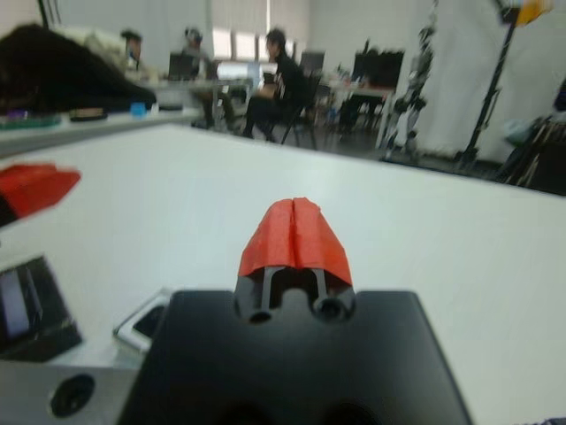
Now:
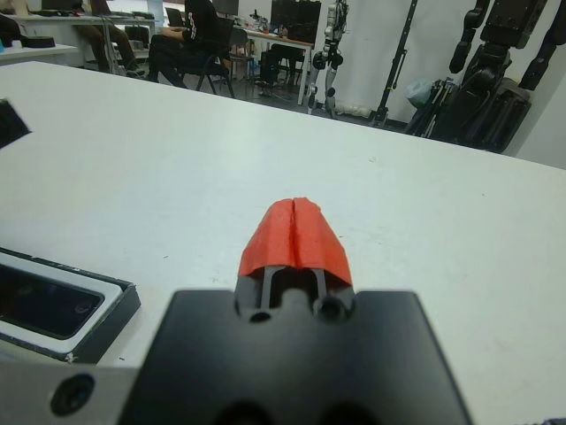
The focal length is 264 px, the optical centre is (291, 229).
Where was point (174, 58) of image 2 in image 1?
[267, 113]
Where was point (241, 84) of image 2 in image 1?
[322, 130]
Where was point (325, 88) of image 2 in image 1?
[406, 131]
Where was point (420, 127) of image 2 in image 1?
[518, 168]
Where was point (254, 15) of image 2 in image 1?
[337, 69]
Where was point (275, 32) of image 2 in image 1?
[357, 81]
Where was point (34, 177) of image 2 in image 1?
[180, 229]
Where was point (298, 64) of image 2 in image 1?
[377, 109]
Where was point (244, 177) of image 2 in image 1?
[342, 235]
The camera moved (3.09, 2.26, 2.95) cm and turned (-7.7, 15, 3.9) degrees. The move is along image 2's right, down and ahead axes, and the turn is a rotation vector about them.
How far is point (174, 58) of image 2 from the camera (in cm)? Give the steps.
Match in image 1: (267, 113)
Lens distortion: small
Without the rotation = (267, 113) rotated by (7.7, -15, -3.9) degrees = (178, 62)
Parallax in x = 178 - 174 = 4 px, too small to triangulate
Depth: about 232.9 cm
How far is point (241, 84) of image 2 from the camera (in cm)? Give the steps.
Match in image 1: (322, 130)
Lens distortion: small
Without the rotation = (322, 130) rotated by (7.7, -15, -3.9) degrees = (244, 86)
Parallax in x = 244 - 241 = 3 px, too small to triangulate
Depth: about 363.7 cm
